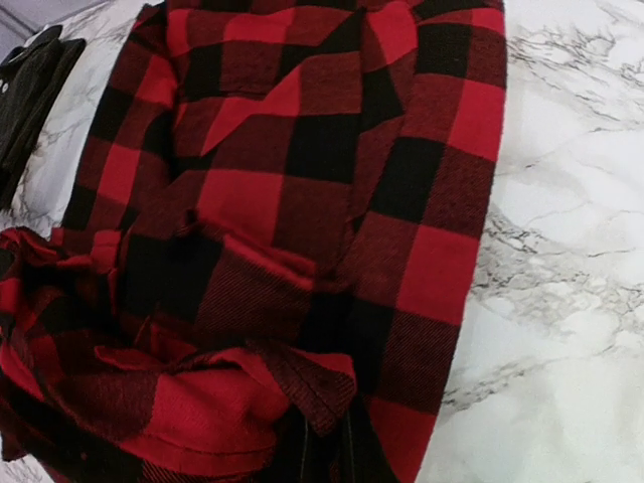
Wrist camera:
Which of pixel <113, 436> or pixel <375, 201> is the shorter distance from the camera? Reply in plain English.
Pixel <113, 436> is nearer.
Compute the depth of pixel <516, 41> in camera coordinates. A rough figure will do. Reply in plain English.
Around 159 millimetres.
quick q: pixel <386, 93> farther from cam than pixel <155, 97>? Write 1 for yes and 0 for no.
0
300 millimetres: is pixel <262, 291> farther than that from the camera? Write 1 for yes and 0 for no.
0
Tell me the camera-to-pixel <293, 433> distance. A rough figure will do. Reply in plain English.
It's roughly 72 millimetres from the lens.
